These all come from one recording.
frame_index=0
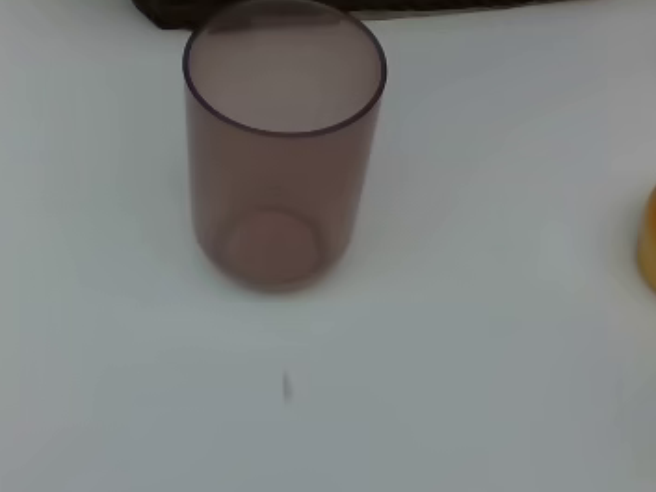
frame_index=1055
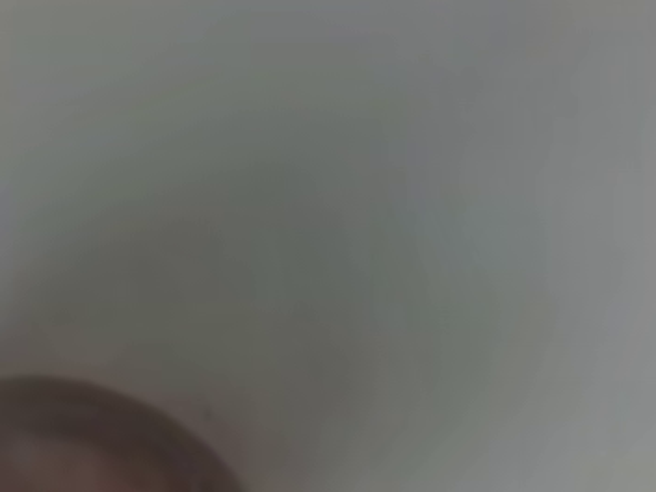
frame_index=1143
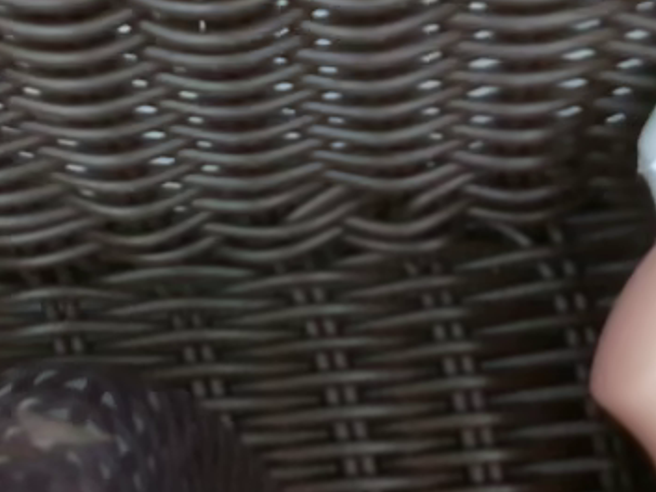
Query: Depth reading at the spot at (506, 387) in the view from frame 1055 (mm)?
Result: 166
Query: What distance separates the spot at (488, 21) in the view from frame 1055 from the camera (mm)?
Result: 159
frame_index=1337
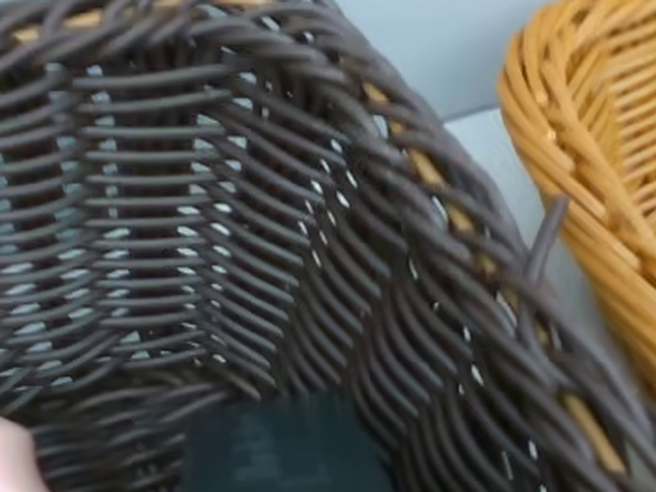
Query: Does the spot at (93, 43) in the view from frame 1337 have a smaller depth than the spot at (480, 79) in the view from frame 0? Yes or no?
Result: Yes.
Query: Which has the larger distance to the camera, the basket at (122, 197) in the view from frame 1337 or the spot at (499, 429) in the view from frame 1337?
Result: basket at (122, 197) in the view from frame 1337
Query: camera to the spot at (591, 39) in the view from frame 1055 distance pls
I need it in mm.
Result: 160
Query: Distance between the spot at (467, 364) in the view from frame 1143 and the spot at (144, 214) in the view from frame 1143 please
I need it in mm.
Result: 61
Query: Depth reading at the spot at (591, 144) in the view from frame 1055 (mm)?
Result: 162
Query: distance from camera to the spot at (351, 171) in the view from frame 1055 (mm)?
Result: 162
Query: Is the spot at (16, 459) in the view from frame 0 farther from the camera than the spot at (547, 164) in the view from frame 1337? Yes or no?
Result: Yes.
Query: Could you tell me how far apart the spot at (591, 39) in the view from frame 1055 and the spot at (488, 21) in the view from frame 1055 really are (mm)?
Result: 15
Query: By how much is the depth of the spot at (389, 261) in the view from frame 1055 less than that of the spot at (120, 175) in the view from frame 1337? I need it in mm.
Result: 66
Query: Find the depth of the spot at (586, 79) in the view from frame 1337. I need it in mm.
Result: 263
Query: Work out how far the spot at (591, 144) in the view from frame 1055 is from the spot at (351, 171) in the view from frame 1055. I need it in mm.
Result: 34
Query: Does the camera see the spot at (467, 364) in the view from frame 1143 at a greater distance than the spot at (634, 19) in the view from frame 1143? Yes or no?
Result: Yes.
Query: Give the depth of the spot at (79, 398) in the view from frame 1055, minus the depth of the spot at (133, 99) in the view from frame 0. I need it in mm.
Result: -329
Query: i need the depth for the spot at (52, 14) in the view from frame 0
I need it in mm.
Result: 523
